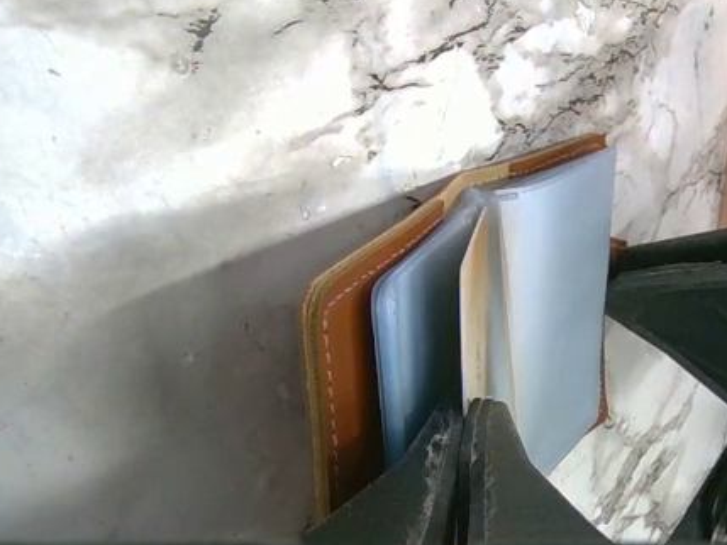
Of the surface at (x=436, y=361) and the surface at (x=612, y=43), the one nearer the lens is the surface at (x=436, y=361).
The depth of the surface at (x=131, y=95) is 12.0 cm.
The distance from the camera to the surface at (x=490, y=290) exceeds that to the surface at (x=38, y=483) by 4.5 cm.
The surface at (x=94, y=344) sits 12.1 cm from the camera.
The z-distance from the camera to the surface at (x=531, y=324) is 19.1 cm.
In the real scene, the surface at (x=94, y=344) and the surface at (x=490, y=290) are separated by 8.1 cm, point to point.
The distance of the surface at (x=436, y=361) from the surface at (x=38, y=483) is about 6.7 cm.
